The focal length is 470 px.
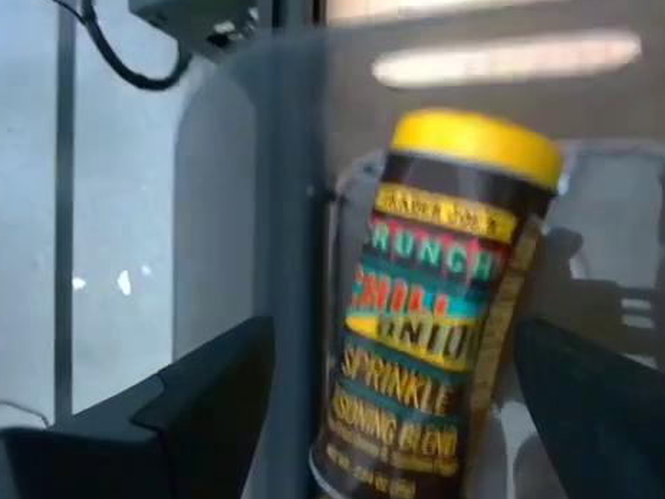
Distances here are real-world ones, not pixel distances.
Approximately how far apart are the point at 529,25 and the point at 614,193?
6.1 centimetres

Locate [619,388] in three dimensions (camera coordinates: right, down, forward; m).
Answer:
(0.046, 0.022, 0.071)

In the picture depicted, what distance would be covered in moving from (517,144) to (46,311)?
151.0cm

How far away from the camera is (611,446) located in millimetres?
73

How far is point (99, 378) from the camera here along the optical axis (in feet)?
4.191

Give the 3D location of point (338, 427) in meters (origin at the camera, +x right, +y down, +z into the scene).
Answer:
(0.002, 0.049, 0.126)

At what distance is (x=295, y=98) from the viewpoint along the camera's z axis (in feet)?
0.545

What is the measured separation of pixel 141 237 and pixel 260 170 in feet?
3.754

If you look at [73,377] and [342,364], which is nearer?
[342,364]

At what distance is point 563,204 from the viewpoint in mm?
147

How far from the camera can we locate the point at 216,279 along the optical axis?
184mm

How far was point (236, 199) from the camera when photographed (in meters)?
0.171

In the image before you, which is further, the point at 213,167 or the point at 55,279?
the point at 55,279

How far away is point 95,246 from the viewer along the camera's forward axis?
126.9cm

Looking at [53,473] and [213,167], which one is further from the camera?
[213,167]

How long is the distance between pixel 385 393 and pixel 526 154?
0.068 m

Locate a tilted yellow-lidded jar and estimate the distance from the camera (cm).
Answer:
(445, 282), 11.2 cm

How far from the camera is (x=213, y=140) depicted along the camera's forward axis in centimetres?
17.5
